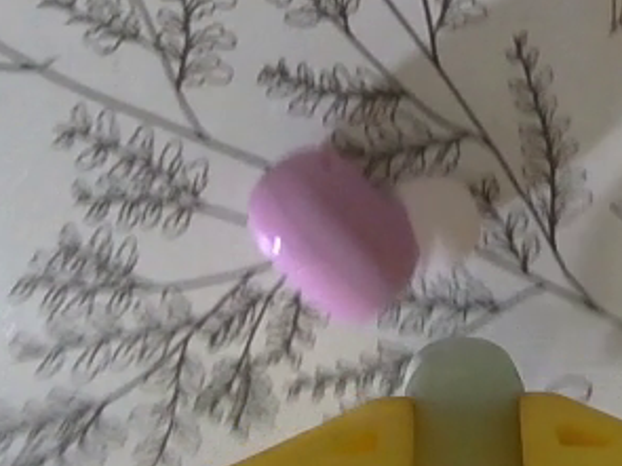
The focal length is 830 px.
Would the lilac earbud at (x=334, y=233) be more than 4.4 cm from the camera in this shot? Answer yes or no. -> yes
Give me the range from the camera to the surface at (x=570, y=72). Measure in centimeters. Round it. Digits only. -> 10
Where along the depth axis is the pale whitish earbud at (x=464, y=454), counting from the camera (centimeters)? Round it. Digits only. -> 10
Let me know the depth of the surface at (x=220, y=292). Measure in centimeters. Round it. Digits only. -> 11
